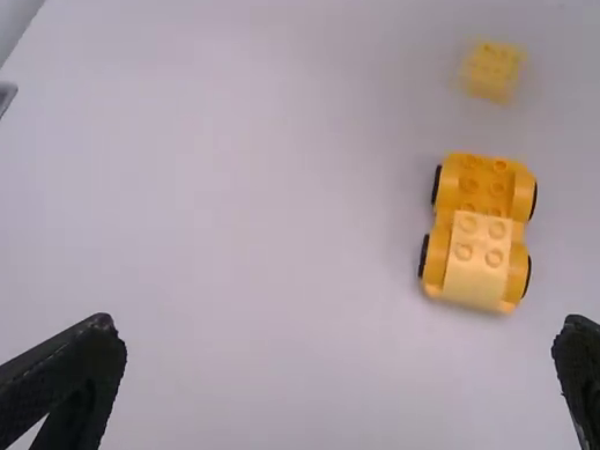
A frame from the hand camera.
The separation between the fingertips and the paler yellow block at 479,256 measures 165 mm.
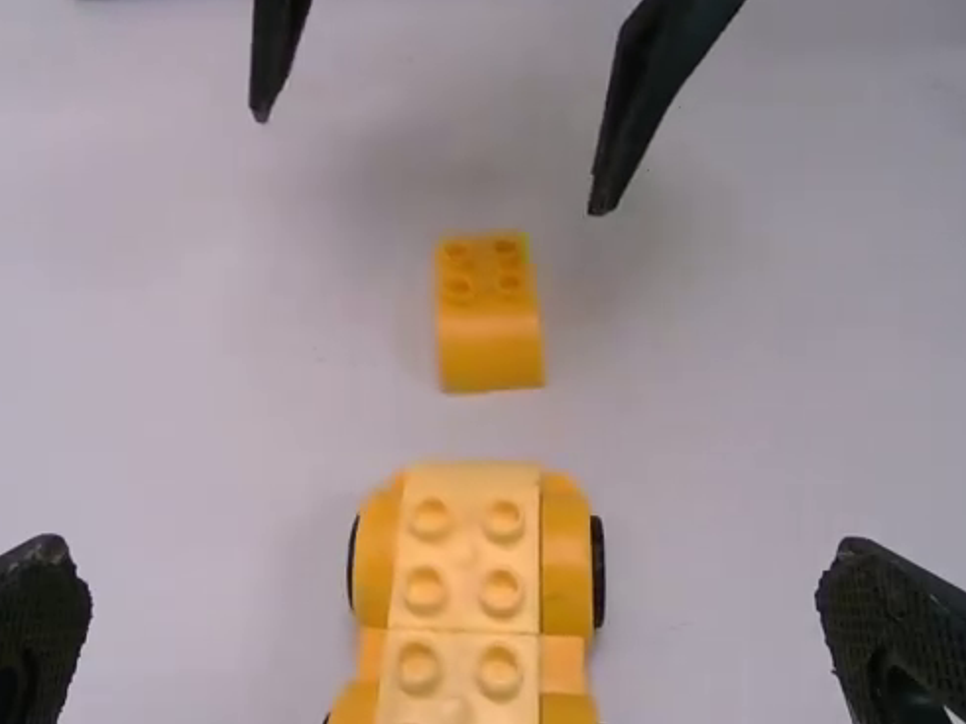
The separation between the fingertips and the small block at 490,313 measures 144 mm.
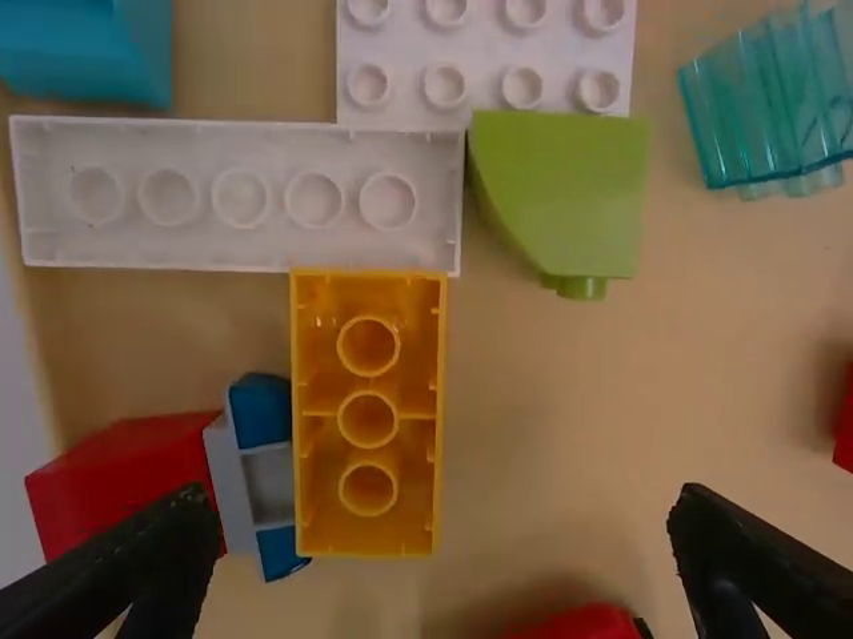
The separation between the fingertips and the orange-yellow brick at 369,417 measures 30 mm.
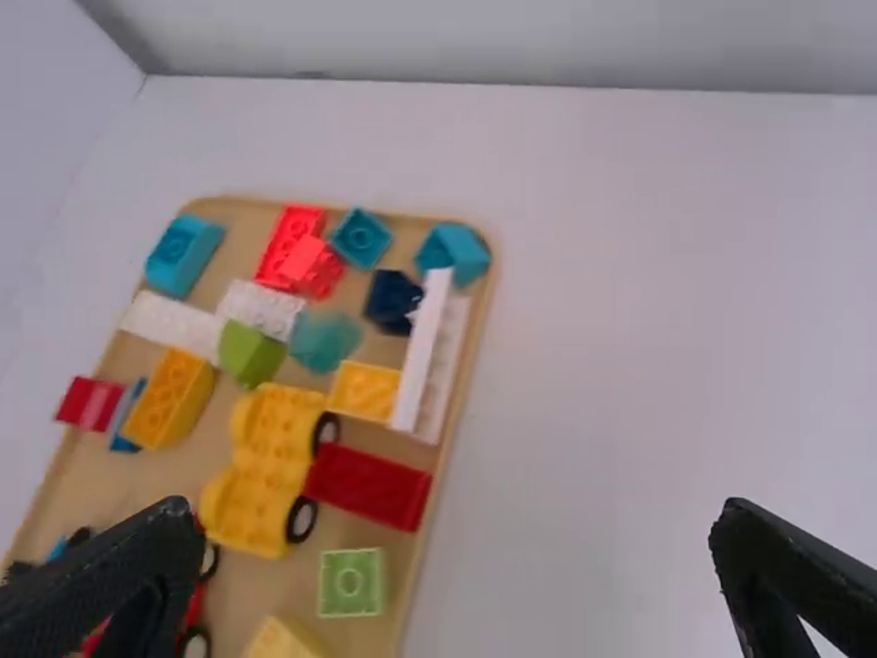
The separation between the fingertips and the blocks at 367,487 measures 209 mm.
